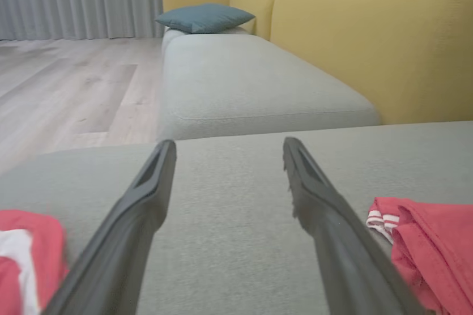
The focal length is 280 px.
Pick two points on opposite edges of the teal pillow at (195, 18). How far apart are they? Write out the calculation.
True span ≈ 64.1 cm
Opposite edges: (156, 18), (254, 18)
Span in the image = 254 - 156 = 98 px
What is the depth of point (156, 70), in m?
2.176
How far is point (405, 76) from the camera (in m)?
0.672
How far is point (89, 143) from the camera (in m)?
1.154
